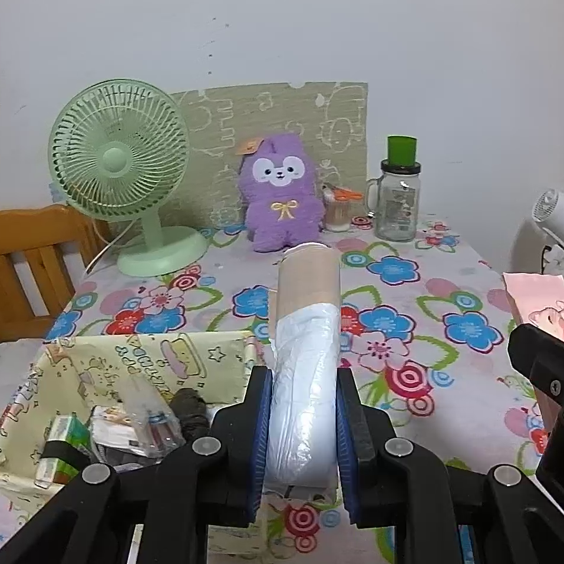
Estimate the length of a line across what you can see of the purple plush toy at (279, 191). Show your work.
Physical size ≈ 12.5 cm
Edge pixels: (244, 199), (314, 184)
Apparent size = √((314 − 244)² + (199 − 184)²) = 72 px
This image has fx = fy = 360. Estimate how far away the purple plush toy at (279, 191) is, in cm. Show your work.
Depth = focal length × physical size / apparent size = 360 × 12.5 / 72 = 62.5 cm
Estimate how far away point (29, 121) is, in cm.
55.2
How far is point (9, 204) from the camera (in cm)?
62.9
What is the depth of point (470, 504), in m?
0.060
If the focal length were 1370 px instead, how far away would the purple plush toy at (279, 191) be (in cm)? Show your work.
Depth = focal length × physical size / apparent size = 1370 × 12.5 / 72 = 237.8 cm
